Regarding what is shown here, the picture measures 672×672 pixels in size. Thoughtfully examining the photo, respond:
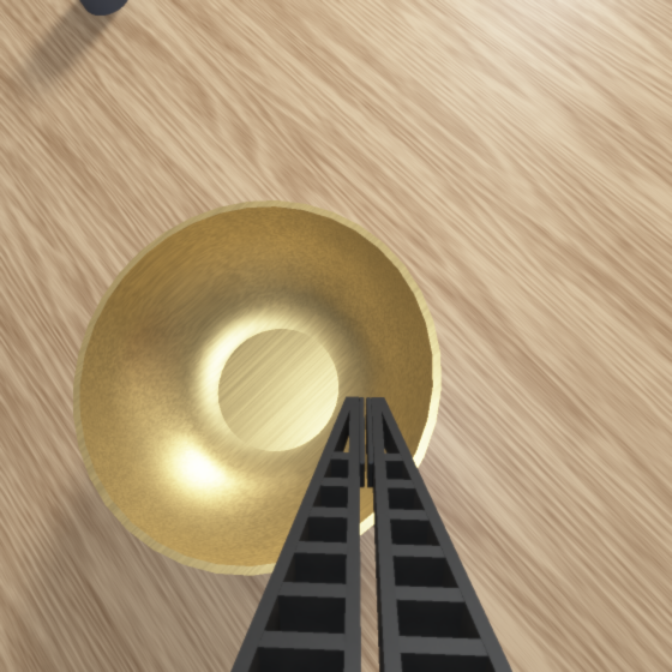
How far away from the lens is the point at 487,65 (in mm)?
278

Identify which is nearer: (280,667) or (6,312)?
(280,667)

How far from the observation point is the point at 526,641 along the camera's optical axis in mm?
205

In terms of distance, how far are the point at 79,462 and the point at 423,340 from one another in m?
0.181

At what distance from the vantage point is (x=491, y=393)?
23.2 centimetres

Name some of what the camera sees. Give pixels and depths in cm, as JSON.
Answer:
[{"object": "bowl", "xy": [245, 376], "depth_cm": 24.6}]

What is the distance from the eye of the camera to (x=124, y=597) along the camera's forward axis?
23.0 centimetres

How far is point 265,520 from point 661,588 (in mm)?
164

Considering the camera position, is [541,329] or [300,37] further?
[300,37]

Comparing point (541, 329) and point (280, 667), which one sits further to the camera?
point (541, 329)

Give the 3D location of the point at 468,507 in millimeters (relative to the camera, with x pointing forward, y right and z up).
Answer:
(221, 58, -75)

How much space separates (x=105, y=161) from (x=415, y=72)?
7.38 inches

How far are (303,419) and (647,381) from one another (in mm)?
157

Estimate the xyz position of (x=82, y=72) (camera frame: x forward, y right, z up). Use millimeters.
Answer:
(316, -160, 166)

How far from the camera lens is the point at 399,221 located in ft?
0.854

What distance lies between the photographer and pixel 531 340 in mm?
236

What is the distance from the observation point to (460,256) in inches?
9.89

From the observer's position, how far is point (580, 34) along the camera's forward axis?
27.5 cm
